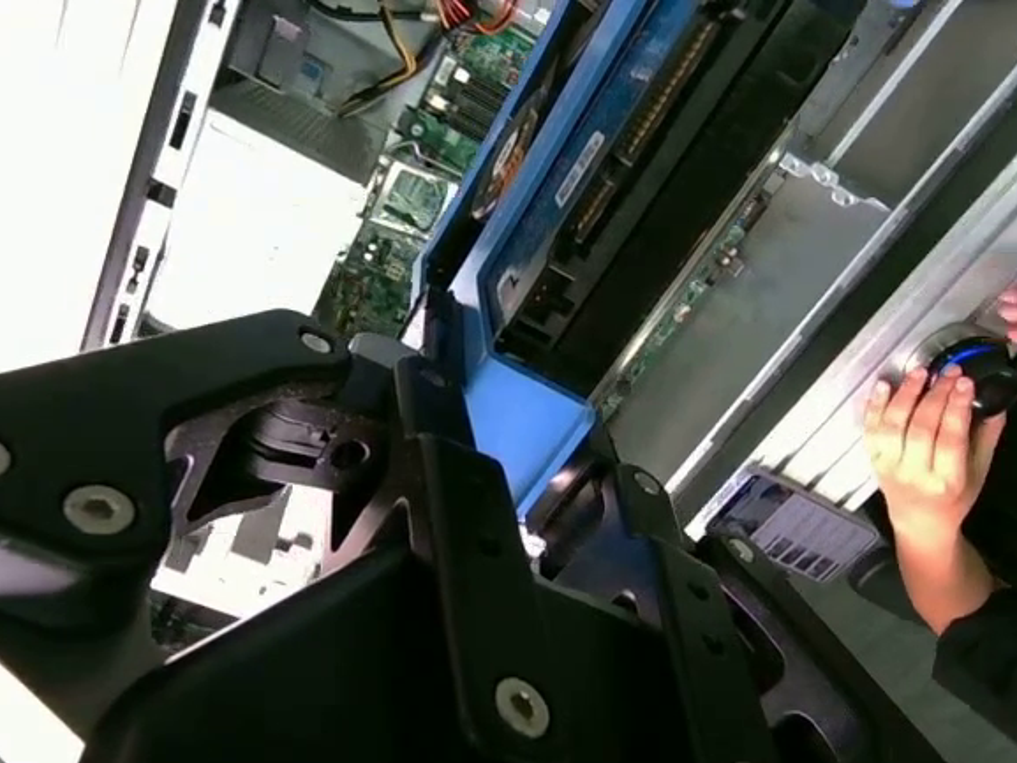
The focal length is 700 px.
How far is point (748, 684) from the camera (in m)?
0.083
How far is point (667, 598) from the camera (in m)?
0.092
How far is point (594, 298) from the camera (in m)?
0.128
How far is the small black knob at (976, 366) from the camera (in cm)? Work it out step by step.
Real size ~ 6.4 cm
Edges: (953, 344), (1014, 402)
Size in pixels = sqrt((1014 - 953)**2 + (402 - 344)**2) = 84 px
Depth = focal length * real size / size in pixels = 700 * 6.4 / 84 = 53.3 cm
